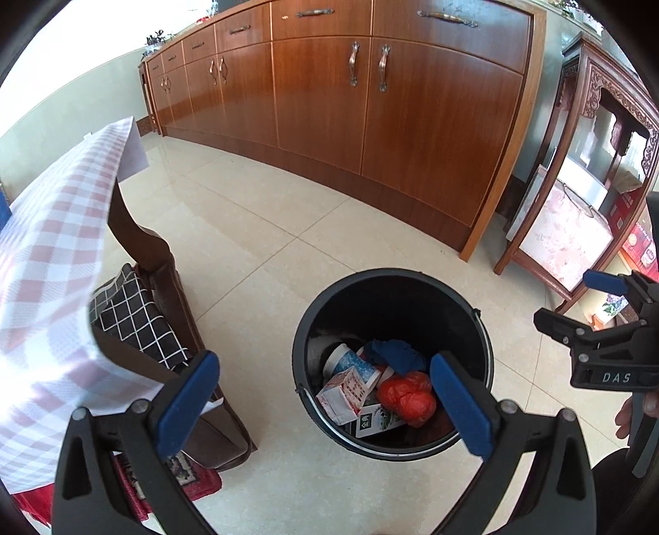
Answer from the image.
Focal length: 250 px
[request] How far away from the viewer does point (426, 339) sit?
[reply] 38 centimeters
[request] Out of point (268, 194) and point (195, 447), which is closer in?
[reply] point (195, 447)
[request] Point (197, 473) closer than point (345, 470)? Write 1 for yes and 0 for no.
[reply] 1
[request] Quick one: depth of point (392, 393)?
[reply] 35 centimeters
[request] I need the actual distance from point (345, 470) to point (268, 194), not the on-screen one.
[reply] 87 centimeters
[request] Can you measure point (197, 473) to point (195, 447)?
[reply] 11 centimeters
